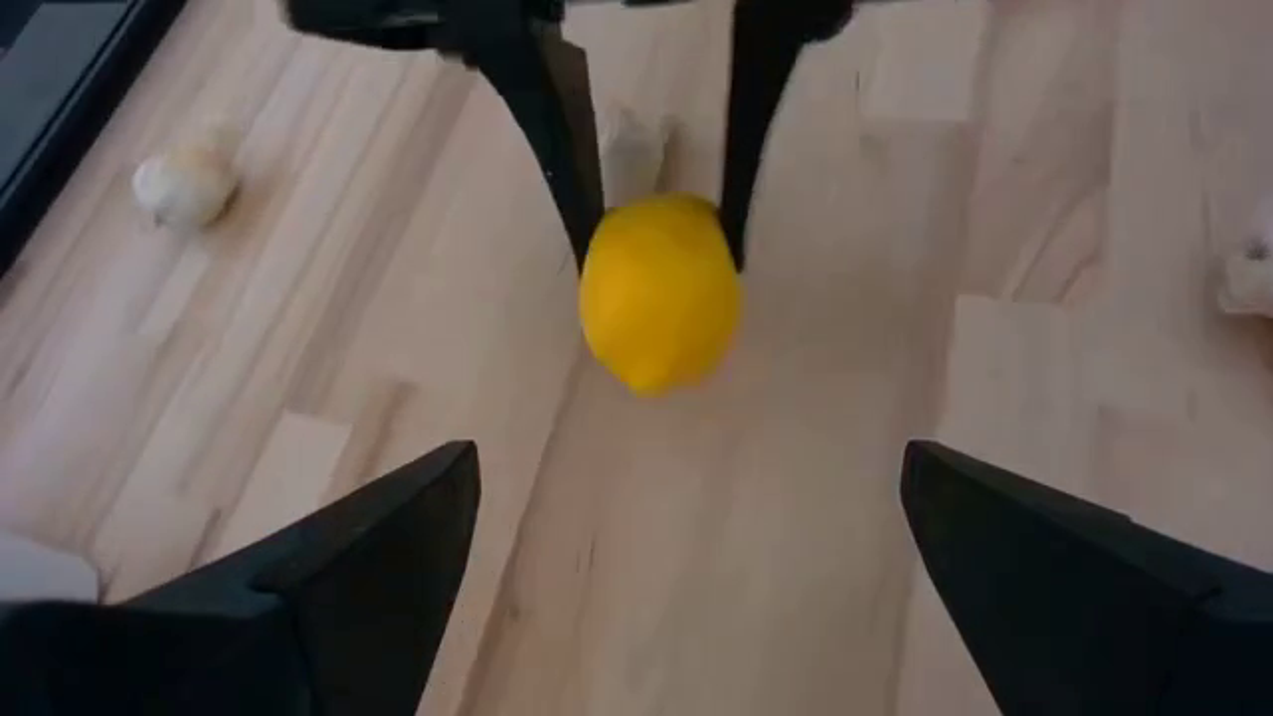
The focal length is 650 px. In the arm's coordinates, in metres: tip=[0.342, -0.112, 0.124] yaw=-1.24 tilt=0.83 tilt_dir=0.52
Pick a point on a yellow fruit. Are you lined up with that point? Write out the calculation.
Yellow fruit: pixel (661, 287)
Going straight down, the gripper lands at: (746, 579)
Offset right in the image ~ -0.012 m
Offset up in the image ~ 0.064 m
Image right, in the arm's axes = (cos(yaw), sin(yaw)) = (cos(-1.24), sin(-1.24)) = (0.325, -0.946)
Image up, in the arm's axes = (-sin(yaw), cos(yaw)) = (0.946, 0.325)
Move = offset right * image right + offset up * image up = -0.012 * (0.325, -0.946) + 0.064 * (0.946, 0.325) = (0.057, 0.032) m
Goal = tip + move = (0.342, -0.112) + (0.057, 0.032) = (0.399, -0.080) m
Length of the move = sqrt(0.057**2 + 0.032**2) = 0.065 m
Lined up (within 0.02 m)? 0.065 >= 0.02, so no
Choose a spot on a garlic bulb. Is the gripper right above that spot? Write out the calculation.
Garlic bulb: pixel (183, 179)
Going straight down, the gripper lands at: (746, 579)
Offset right in the image ~ -0.272 m
Offset up in the image ~ 0.201 m
Image right, in the arm's axes = (cos(yaw), sin(yaw)) = (cos(-1.24), sin(-1.24)) = (0.325, -0.946)
Image up, in the arm's axes = (-sin(yaw), cos(yaw)) = (0.946, 0.325)
Move = offset right * image right + offset up * image up = -0.272 * (0.325, -0.946) + 0.201 * (0.946, 0.325) = (0.102, 0.323) m
Goal = tip + move = (0.342, -0.112) + (0.102, 0.323) = (0.444, 0.211) m
Length of the move = sqrt(0.102**2 + 0.323**2) = 0.339 m
Lined up (within 0.02 m)? 0.339 >= 0.02, so no
